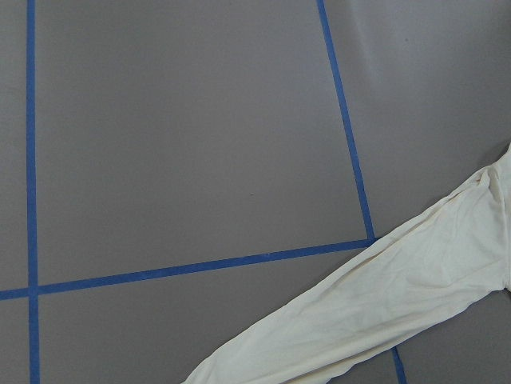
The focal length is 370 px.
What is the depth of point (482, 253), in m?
0.48
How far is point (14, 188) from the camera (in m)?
0.43
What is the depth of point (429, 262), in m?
0.47
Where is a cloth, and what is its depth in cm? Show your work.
Location: (441, 262)
Endpoints: (344, 264), (397, 342)
Apparent span = sqrt((397 - 344)^2 + (342 - 264)^2) = 94 px
Actual span ≈ 11.0 cm
Distance = focal length * actual span / apparent span = 370 * 11.0 / 94 = 43.3 cm
